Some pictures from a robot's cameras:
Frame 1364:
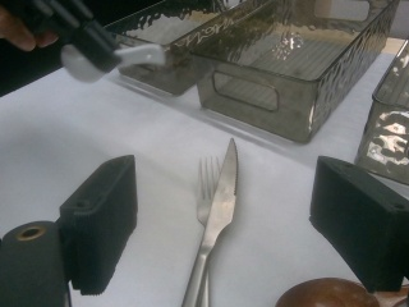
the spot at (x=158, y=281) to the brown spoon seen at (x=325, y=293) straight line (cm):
11.9
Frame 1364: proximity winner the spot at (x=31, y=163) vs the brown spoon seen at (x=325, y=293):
brown spoon seen at (x=325, y=293)
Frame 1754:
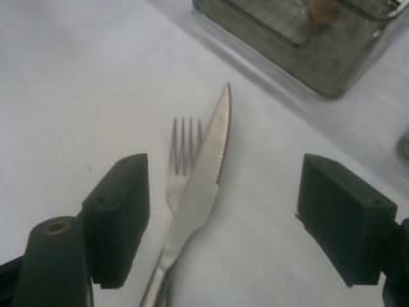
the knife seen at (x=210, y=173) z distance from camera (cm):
17.6
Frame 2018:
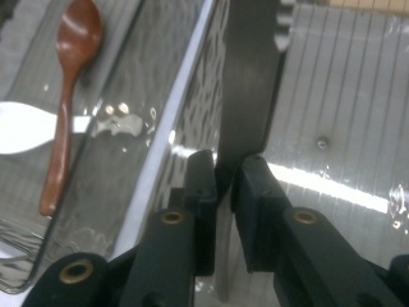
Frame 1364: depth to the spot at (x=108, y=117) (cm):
38.8
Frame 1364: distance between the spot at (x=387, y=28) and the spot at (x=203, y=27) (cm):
24.5
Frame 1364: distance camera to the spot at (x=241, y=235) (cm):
23.2
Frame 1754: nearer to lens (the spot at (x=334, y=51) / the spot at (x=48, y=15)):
spot at (x=334, y=51)
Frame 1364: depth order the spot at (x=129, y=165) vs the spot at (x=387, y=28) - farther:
spot at (x=387, y=28)
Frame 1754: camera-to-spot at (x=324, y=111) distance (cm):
20.0
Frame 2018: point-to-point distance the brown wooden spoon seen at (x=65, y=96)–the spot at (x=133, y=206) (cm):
9.8
